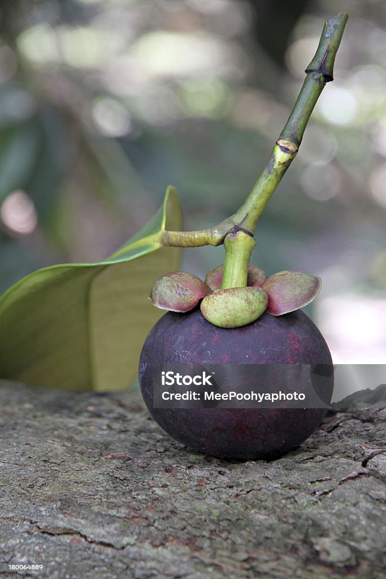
length estimate for the mangosteen fruit: 6.0 cm.
point-to-point distance the green branch at <272, 167>–the mangosteen fruit at <234, 359>: 6.5 cm.
